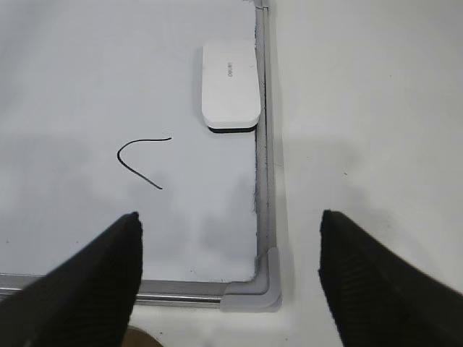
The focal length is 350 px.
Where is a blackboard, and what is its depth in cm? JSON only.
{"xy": [87, 80], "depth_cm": 42.2}
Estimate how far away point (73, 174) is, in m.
0.350
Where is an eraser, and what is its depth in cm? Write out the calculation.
Position in the image: (230, 84)
Edge pixels: (202, 87), (258, 85)
Apparent size = √((258 − 202)² + (87 − 85)²) = 56 px
Physical size ≈ 6.3 cm
Depth = focal length × physical size / apparent size = 350 × 6.3 / 56 = 39.4 cm
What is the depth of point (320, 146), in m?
0.371
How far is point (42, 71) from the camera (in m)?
0.430
